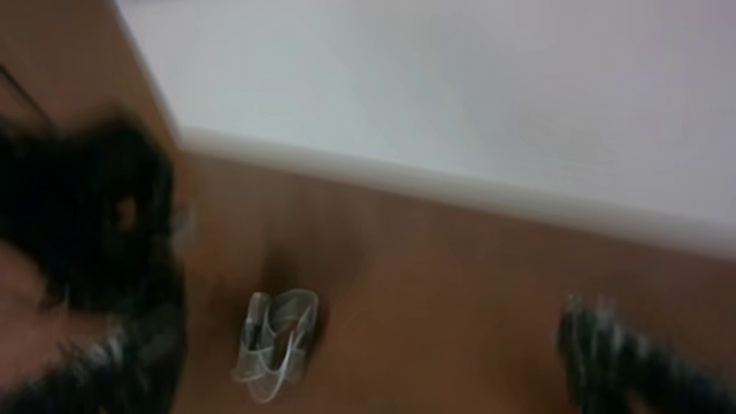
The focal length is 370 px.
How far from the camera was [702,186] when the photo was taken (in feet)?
1.426

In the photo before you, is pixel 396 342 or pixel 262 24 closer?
pixel 396 342

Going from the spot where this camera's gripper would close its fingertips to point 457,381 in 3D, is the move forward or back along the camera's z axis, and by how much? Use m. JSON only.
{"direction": "forward", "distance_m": 0.283}

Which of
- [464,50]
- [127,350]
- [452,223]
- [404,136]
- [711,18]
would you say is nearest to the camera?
[127,350]

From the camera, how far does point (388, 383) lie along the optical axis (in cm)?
38.8

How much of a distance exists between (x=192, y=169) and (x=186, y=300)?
0.406 meters

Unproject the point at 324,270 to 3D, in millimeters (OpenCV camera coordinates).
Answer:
(-56, 93, 529)

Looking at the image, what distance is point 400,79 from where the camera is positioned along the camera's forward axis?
565mm

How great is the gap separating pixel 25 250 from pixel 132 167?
0.087m

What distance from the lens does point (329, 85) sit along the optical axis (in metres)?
0.646

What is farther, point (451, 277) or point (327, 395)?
point (451, 277)

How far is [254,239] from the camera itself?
0.612 meters

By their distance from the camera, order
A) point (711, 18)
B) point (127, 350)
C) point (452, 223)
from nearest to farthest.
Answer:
point (127, 350)
point (711, 18)
point (452, 223)

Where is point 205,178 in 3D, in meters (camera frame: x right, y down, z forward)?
(-0.343, -0.057, 0.801)

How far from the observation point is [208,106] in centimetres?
88.0

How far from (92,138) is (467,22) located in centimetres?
42.2

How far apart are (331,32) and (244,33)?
0.654 feet

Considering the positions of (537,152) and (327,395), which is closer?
(327,395)

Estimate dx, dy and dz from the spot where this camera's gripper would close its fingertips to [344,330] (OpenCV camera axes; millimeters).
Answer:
(-24, 116, 354)

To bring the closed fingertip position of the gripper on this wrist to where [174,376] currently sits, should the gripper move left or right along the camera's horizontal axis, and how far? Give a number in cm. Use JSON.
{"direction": "left", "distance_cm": 4.8}

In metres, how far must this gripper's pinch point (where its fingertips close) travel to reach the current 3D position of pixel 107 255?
0.290

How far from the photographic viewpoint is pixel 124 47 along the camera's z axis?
865 millimetres

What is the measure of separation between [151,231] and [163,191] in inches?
1.59

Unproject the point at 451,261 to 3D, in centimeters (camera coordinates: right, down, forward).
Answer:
(11.7, 7.6, 50.2)

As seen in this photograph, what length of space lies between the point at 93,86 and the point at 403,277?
0.830 m

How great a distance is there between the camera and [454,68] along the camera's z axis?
1.672 ft

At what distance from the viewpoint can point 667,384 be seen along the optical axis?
0.201 ft
